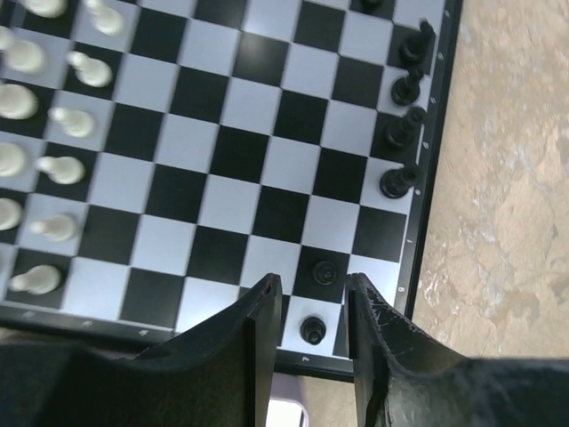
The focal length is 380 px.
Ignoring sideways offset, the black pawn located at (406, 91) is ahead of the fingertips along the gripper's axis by 5.4 inches.
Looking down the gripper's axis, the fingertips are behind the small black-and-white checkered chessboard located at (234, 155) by 4.1 inches.
